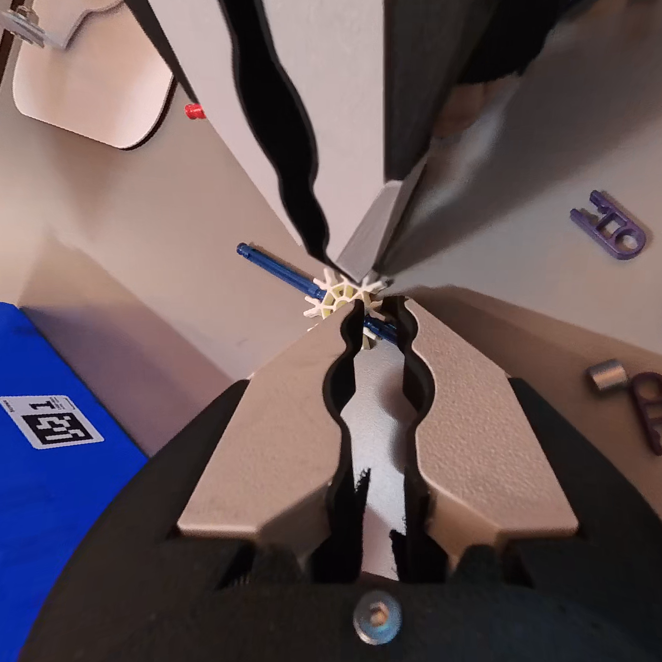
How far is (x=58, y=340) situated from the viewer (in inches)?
10.69

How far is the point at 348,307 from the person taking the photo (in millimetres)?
124

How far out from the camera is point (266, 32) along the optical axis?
7.6cm

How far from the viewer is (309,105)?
83 mm

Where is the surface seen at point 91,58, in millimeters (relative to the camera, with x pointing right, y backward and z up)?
(-141, -270, 166)

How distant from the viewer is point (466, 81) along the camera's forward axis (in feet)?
0.265

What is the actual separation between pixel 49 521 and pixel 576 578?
0.174 metres

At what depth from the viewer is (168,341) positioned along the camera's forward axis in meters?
0.219

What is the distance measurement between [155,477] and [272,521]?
25mm

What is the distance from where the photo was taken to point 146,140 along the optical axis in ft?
0.793

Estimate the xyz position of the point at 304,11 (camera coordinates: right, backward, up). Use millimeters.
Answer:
(-3, -68, 52)

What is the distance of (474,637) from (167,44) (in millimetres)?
129

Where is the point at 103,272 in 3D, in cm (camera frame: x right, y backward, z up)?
(-13.0, -25.3, 3.3)

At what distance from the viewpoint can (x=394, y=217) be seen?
4.19 inches

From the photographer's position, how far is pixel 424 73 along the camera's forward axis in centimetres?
6.2
